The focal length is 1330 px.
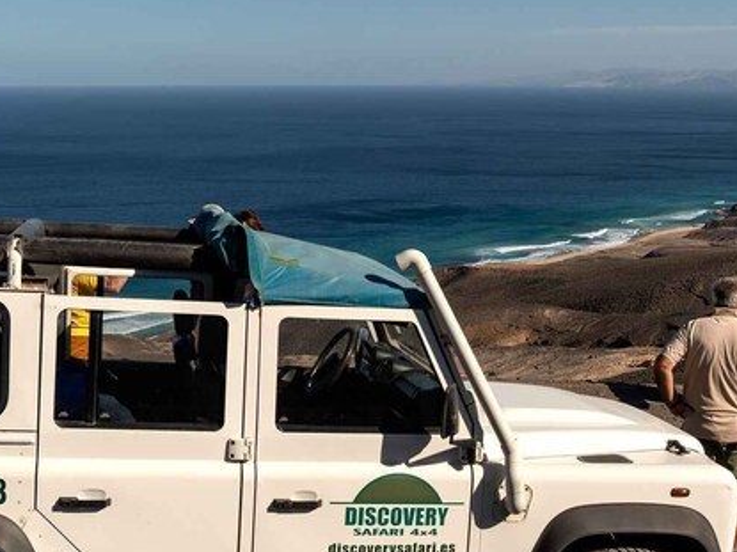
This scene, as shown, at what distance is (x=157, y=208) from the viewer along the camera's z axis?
76.2m

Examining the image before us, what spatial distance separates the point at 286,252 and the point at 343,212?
67.2m

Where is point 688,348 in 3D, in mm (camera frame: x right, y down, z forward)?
(1916, 436, 7850)

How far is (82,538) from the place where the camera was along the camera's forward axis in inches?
224

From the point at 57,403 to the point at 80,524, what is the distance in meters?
0.52

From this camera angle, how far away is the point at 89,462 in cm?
565

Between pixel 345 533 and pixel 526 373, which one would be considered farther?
pixel 526 373

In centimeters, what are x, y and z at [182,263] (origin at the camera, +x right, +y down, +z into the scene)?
(-85, -5, 618)

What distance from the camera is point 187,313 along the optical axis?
225 inches

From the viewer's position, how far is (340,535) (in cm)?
582

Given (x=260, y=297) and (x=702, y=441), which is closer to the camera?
(x=260, y=297)

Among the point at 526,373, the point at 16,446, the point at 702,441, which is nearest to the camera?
the point at 16,446

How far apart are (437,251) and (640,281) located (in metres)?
21.5

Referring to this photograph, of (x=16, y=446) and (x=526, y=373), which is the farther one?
(x=526, y=373)

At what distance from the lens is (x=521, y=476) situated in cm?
575

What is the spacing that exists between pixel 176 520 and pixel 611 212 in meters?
67.1

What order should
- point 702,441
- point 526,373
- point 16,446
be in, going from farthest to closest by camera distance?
point 526,373, point 702,441, point 16,446

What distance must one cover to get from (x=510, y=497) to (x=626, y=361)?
15842 millimetres

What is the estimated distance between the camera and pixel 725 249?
46376mm

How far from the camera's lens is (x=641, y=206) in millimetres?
74507

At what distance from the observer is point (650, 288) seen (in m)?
33.4

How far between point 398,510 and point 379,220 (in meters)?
63.0

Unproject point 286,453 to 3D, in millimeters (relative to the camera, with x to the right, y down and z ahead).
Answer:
(-351, 770, 5784)
